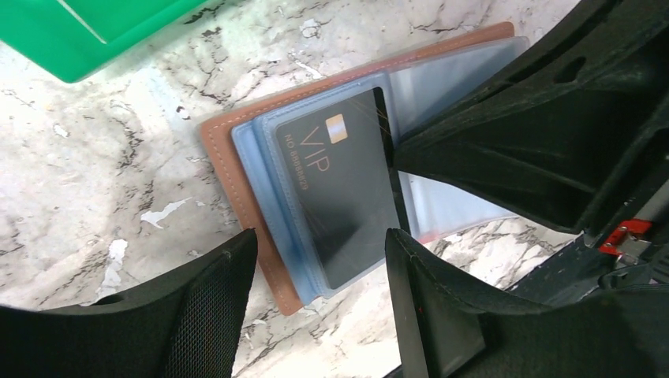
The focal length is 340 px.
Operator: The gripper needs to line up with the brown card holder at <217, 126>; what side-to-side move does that take? In inches, please.
Robot: 1.6 inches to the left to line up with the brown card holder at <217, 126>.
Operator: Q: lateral offset of the black VIP credit card at <330, 141> from the end effector's fingertips. In inches, please.
Robot: Best guess: 0.2 inches to the right.
Operator: Along the approach direction, how far is the black VIP credit card at <330, 141> past the fingertips? In inches, please.
Robot: About 1.2 inches, forward only.
Operator: The brown card holder at <217, 126> — how far ahead of the fingertips along the approach axis? In inches, please.
Robot: 1.0 inches or so.
